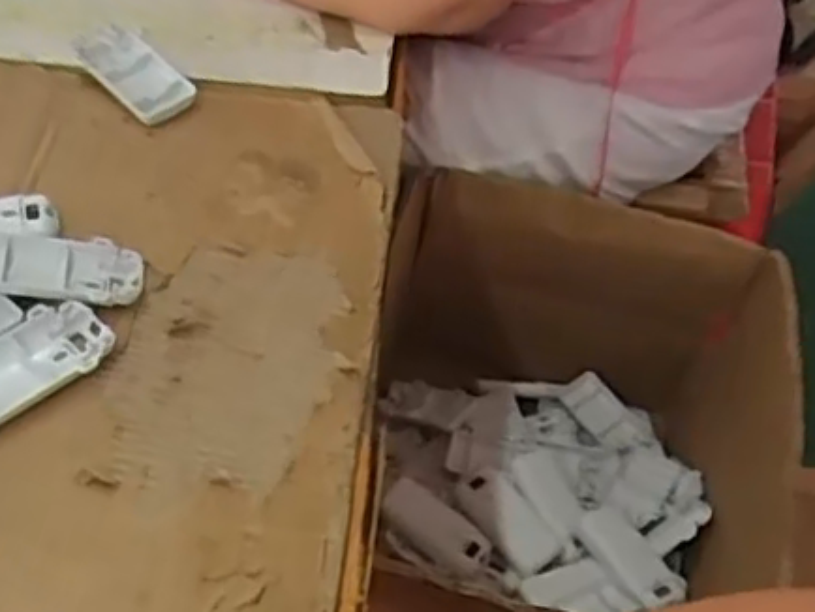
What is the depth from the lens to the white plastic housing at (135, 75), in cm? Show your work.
Edges: (91, 32), (179, 113)
Physical size parallel to the image plane ~ 8.3 cm
Size in pixels = sqrt((179 - 91)**2 + (113 - 32)**2) = 120 px
Focal length ~ 1080 px
Distance = focal length * physical size / size in pixels = 1080 * 8.3 / 120 = 74.7 cm
